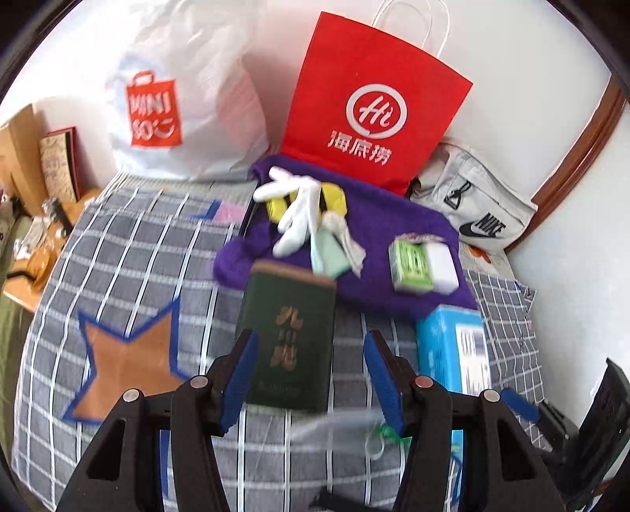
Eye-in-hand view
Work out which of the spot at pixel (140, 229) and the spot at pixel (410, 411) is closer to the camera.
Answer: the spot at pixel (410, 411)
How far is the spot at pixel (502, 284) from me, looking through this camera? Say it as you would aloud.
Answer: forty-three centimetres
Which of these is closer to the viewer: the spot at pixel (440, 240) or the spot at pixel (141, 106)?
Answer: the spot at pixel (141, 106)
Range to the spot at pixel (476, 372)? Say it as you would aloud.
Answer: twenty-two centimetres
